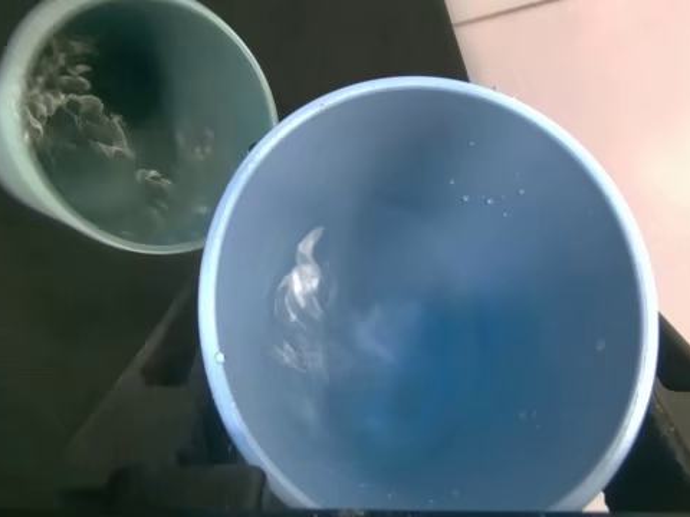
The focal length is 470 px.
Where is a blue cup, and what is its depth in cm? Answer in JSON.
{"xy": [427, 296], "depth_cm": 12.5}
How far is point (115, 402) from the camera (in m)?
0.073
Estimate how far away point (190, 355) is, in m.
0.083
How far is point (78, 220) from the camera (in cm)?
11.7
